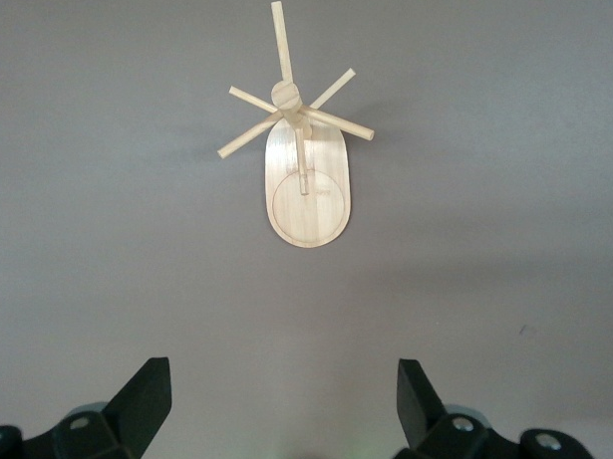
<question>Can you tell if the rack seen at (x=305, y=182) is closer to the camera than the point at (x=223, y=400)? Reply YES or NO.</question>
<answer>YES</answer>
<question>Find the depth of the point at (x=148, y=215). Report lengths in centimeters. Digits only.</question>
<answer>65.5</answer>
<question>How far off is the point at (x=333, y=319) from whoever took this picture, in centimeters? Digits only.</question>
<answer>66.3</answer>
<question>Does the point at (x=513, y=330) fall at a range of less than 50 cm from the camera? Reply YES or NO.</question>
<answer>NO</answer>
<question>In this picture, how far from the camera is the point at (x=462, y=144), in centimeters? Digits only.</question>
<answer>61.8</answer>
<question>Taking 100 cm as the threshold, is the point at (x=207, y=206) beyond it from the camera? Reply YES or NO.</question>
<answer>NO</answer>
